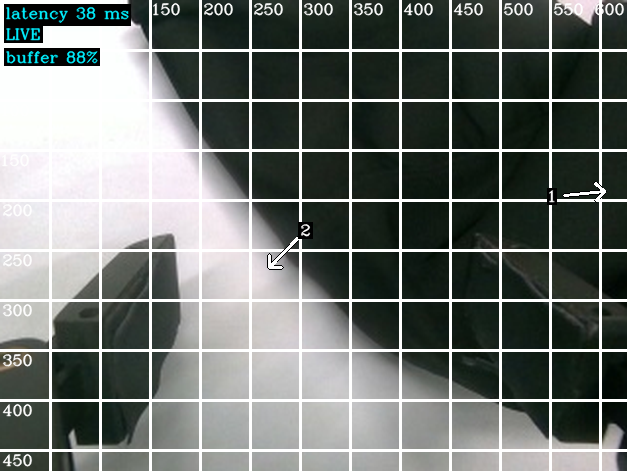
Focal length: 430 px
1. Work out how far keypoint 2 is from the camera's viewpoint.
4.8 inches
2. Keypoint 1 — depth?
6.5 inches
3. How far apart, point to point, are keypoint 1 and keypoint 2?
5.2 inches
